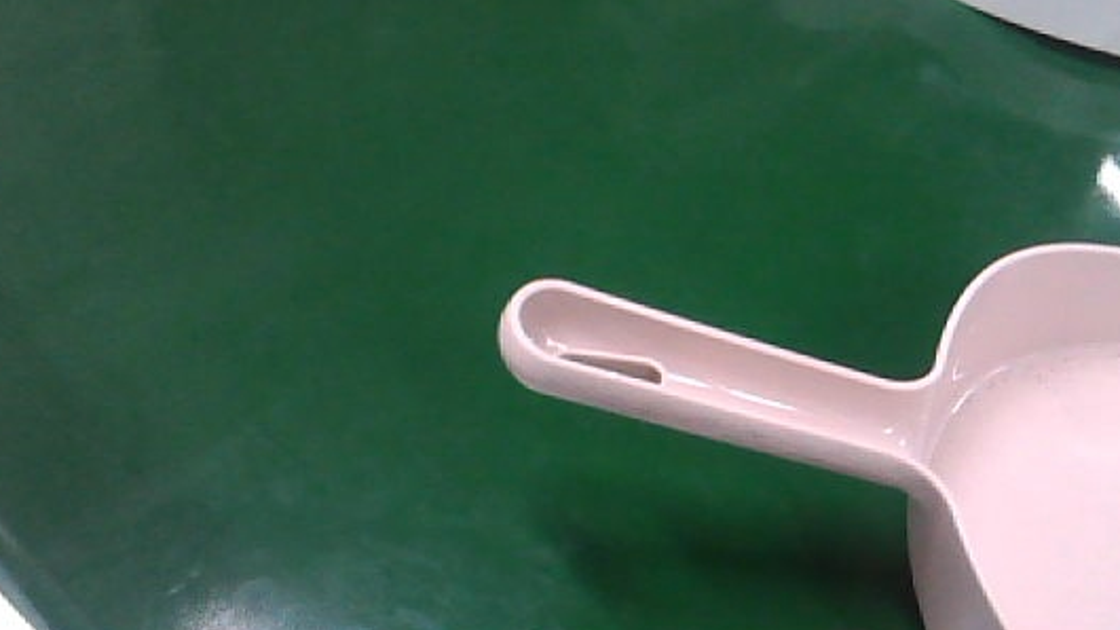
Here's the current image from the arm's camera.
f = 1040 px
**Question:** To drag the pan at (1102, 453) across to the handle, does it go up or down in the image?
**Answer:** Up.

**Question:** Which horizontal direction does the handle take toward the pan at (1102, 453) in this image, right or left?
**Answer:** Right.

